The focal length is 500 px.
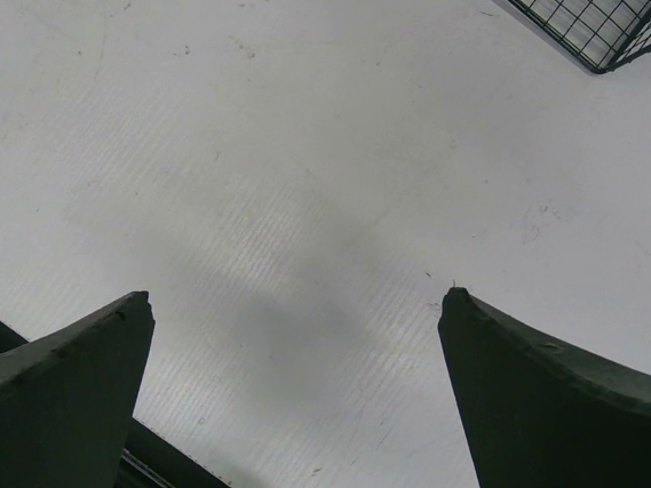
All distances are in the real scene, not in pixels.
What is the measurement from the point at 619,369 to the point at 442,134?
0.253m

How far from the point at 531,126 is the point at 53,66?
1.040ft

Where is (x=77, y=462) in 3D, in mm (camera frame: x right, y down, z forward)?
(-50, 44, 96)

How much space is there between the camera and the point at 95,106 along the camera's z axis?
0.317 metres

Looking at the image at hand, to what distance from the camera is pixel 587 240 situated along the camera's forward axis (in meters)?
0.322

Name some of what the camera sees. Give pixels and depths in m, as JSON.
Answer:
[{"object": "white desk", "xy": [270, 102], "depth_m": 0.320}]

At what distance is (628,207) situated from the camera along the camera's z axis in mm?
324

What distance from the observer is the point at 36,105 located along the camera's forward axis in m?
0.315

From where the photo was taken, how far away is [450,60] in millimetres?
326

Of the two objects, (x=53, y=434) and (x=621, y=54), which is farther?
(x=621, y=54)

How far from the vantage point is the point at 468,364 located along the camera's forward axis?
0.127m

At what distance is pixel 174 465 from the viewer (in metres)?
0.307

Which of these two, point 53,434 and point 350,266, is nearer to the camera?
point 53,434

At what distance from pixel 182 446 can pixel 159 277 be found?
0.108 meters

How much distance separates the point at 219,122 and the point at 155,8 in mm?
90

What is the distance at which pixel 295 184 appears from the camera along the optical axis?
31.8 centimetres

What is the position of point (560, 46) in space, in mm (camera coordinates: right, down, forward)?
(153, -129, 329)
